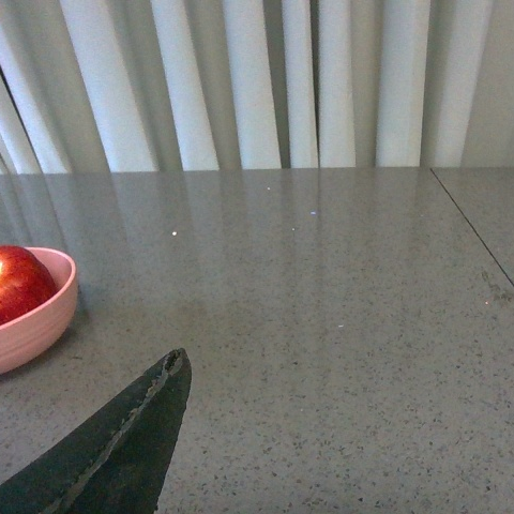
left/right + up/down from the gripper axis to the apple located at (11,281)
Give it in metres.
Left 0.236 metres / down 0.101 metres.
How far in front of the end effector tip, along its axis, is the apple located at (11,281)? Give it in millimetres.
190 millimetres.
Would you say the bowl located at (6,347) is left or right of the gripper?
Left.
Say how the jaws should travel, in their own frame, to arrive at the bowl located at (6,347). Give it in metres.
Left 0.215 metres / down 0.121 metres / forward 0.140 metres.
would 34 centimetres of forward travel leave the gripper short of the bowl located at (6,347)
No.
